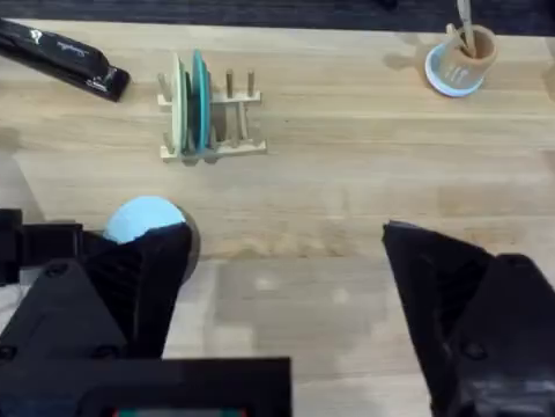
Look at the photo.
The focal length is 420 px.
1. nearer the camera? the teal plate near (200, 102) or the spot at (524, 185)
That would be the teal plate near (200, 102).
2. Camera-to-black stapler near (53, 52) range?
47.8cm, roughly.
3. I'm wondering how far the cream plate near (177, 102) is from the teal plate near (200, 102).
It's about 2.8cm.
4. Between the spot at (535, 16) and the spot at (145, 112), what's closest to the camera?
It looks like the spot at (145, 112) is nearer.
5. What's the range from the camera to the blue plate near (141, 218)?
Estimated at 49.1cm.
